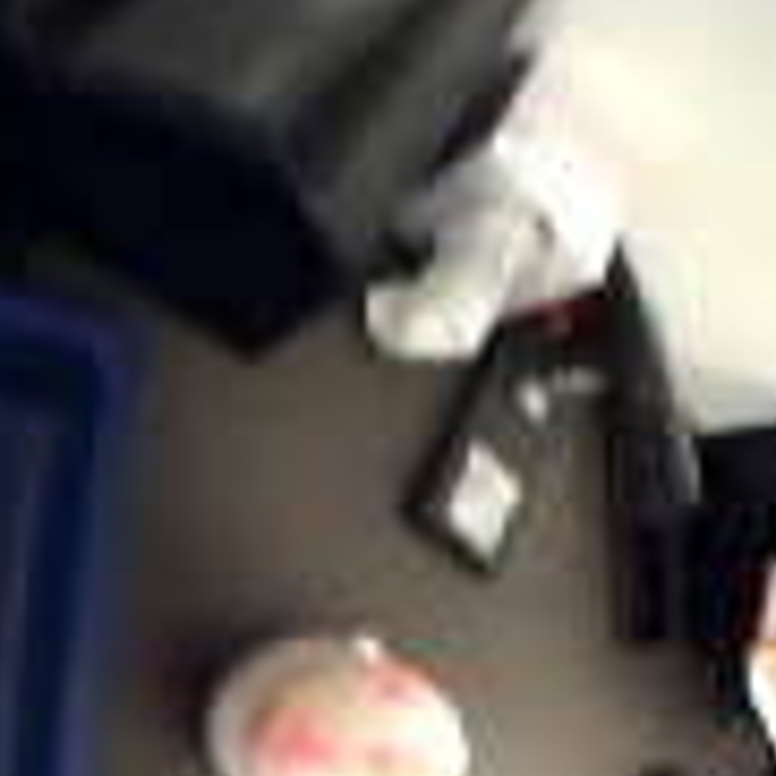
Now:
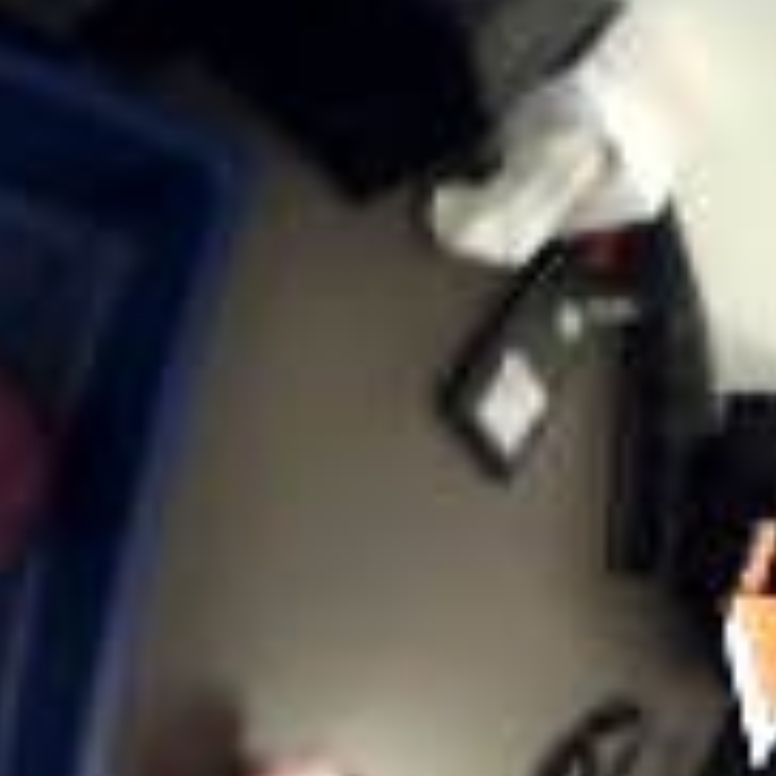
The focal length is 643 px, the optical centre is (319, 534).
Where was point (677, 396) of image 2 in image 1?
[652, 468]
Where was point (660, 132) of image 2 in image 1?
[595, 181]
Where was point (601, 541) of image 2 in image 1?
[604, 613]
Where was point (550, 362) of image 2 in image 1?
[520, 445]
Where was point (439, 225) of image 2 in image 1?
[378, 331]
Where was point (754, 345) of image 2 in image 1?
[737, 378]
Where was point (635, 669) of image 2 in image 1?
[661, 736]
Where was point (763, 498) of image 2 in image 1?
[769, 541]
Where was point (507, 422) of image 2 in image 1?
[480, 518]
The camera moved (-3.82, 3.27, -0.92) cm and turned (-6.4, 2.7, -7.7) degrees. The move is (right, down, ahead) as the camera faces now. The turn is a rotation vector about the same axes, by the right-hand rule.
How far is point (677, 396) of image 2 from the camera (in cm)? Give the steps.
Same point in image 1: (652, 468)
Lens distortion: too large to triangulate
Estimated depth ~ 50.2 cm
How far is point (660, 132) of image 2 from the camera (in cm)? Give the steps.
Same point in image 1: (595, 181)
Lens distortion: too large to triangulate
Estimated depth ~ 34.0 cm
